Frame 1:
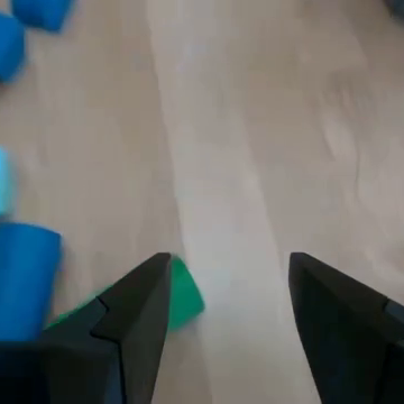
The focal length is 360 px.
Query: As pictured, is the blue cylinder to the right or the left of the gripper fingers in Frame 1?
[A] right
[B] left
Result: B
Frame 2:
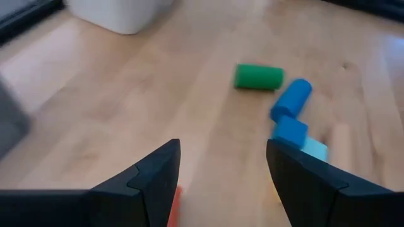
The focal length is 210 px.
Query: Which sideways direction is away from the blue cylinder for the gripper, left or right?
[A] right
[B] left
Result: B
